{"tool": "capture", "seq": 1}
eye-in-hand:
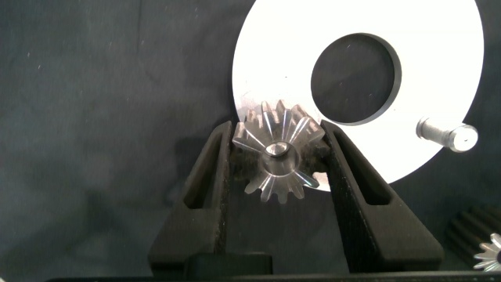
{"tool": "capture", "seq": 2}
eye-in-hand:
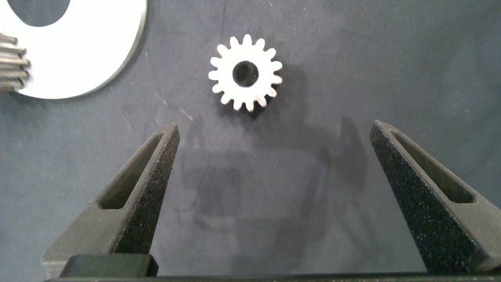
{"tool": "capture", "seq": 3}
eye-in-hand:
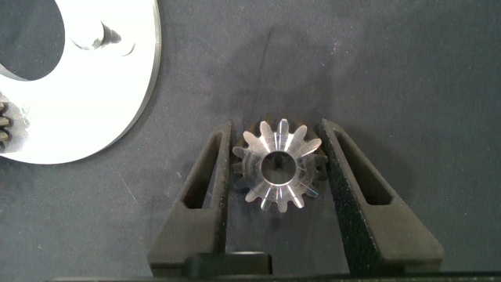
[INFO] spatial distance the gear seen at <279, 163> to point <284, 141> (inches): 0.4
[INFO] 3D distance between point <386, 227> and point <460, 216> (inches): 3.9
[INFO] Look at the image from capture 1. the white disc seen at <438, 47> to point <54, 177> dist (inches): 9.6
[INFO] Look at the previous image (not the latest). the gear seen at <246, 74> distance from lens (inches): 6.3
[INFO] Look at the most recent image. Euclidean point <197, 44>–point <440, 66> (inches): 4.5
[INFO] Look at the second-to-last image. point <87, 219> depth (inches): 2.9
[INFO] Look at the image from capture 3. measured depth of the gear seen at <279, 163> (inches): 4.4
